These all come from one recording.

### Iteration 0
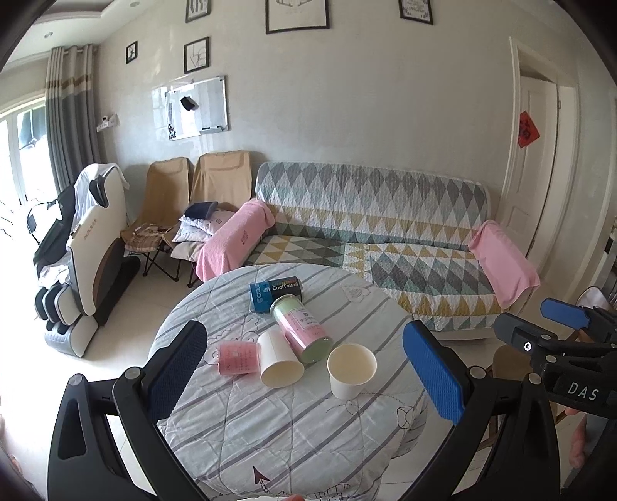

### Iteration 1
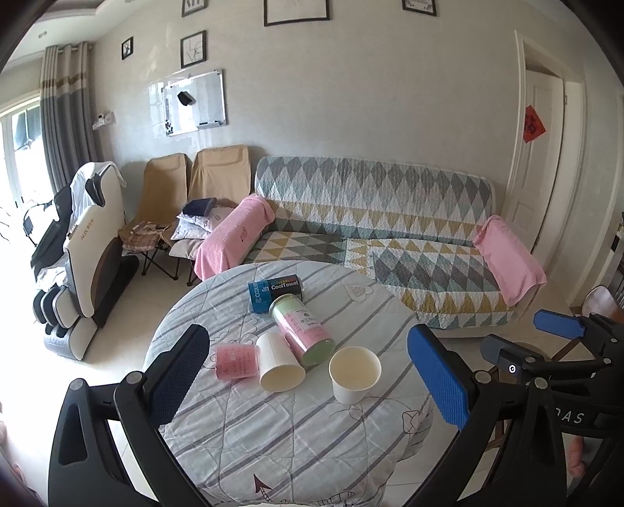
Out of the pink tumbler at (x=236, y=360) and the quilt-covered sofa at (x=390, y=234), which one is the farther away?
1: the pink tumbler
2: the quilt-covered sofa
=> 2
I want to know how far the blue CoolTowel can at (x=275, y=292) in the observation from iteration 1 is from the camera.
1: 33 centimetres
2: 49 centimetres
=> 2
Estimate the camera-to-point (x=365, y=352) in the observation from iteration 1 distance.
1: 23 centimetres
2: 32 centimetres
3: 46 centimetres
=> 2
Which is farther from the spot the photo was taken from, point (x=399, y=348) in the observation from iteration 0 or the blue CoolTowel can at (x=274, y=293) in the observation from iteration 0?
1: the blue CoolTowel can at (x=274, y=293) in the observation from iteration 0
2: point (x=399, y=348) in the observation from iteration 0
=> 1
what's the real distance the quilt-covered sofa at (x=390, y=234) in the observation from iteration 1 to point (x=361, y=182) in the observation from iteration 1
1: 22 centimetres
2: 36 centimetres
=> 2
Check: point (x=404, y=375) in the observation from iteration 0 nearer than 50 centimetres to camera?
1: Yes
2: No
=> 1
